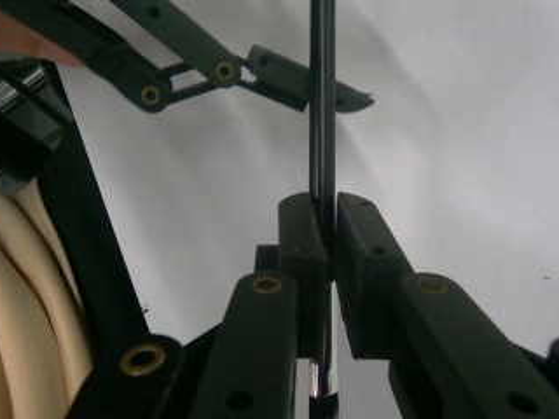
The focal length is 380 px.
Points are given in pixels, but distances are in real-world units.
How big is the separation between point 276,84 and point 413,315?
82mm

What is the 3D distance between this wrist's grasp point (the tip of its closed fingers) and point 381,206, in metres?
0.05

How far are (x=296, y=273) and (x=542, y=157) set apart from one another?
0.12 meters

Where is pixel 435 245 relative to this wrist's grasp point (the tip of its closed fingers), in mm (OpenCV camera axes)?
(48, 7, 31)

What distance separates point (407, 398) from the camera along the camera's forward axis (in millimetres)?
66

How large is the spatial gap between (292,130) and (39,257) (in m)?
0.24

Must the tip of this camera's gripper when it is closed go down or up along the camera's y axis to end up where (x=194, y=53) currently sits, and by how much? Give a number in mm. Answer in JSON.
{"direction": "up", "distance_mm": 51}

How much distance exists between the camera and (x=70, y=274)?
29.1cm

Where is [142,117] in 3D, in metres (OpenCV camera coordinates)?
(-0.069, -0.046, 0.193)

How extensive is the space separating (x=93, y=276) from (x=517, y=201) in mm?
274

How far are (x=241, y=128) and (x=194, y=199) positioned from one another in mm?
40

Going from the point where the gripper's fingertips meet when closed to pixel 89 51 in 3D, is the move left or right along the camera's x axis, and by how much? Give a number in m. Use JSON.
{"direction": "left", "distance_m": 0.063}

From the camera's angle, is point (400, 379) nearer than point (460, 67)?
Yes

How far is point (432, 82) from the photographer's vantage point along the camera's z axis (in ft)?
0.50

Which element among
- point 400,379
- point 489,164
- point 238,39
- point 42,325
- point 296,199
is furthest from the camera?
point 42,325

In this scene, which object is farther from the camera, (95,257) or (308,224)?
(95,257)

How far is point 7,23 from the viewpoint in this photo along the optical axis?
0.10 m

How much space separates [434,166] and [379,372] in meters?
0.08

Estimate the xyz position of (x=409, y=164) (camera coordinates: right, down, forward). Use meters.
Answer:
(0.052, -0.018, 0.151)

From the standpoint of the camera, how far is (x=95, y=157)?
197 millimetres

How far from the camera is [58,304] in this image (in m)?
0.28

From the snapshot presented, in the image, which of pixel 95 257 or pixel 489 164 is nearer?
pixel 489 164

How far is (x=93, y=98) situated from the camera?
0.671ft

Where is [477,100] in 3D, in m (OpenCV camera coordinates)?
(0.078, -0.043, 0.147)

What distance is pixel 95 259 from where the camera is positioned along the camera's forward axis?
28.5cm

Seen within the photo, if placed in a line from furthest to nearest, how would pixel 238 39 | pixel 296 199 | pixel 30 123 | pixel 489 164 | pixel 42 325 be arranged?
pixel 30 123 > pixel 42 325 > pixel 238 39 > pixel 489 164 > pixel 296 199

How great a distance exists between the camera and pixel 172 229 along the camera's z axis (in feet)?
0.58
